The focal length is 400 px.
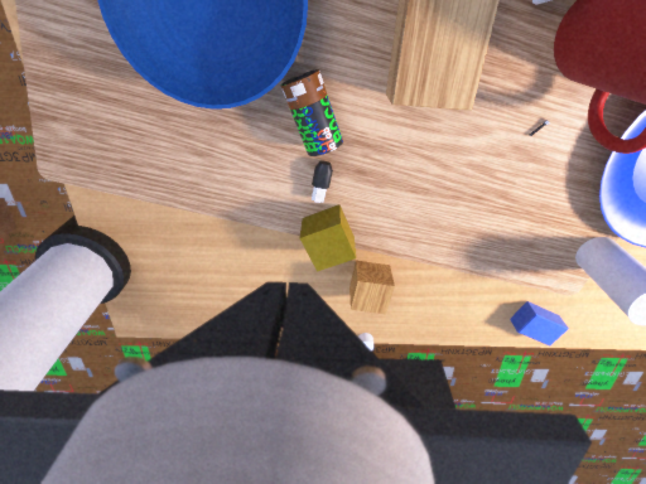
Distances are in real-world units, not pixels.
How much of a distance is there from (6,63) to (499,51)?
1265 mm

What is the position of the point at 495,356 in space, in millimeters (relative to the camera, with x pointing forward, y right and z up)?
(1574, 684, -454)

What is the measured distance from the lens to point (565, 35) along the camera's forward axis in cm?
29.7

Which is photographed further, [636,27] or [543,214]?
[543,214]

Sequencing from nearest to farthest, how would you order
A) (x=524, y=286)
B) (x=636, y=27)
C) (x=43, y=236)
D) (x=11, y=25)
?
(x=636, y=27) → (x=11, y=25) → (x=524, y=286) → (x=43, y=236)

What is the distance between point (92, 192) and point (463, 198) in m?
0.362

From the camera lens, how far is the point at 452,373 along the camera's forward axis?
5.350 ft

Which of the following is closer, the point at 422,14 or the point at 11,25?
the point at 422,14

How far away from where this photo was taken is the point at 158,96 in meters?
0.340

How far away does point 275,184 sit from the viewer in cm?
38.0

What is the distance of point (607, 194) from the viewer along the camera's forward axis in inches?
14.18

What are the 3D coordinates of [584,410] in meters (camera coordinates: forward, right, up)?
(1.734, 1.146, -0.737)

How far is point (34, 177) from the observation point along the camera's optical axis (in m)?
1.216

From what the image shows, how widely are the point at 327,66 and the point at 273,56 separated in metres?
0.046

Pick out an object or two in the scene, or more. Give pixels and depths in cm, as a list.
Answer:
- plug [321,180]: 36.1 cm
- cylinder [616,275]: 36.0 cm
- mug [606,59]: 25.5 cm
- block [439,52]: 28.0 cm
- cap [367,339]: 46.7 cm
- cube [371,288]: 39.5 cm

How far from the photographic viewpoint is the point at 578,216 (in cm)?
39.1

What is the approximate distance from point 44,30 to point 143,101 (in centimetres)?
8.5

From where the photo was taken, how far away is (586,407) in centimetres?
172.5
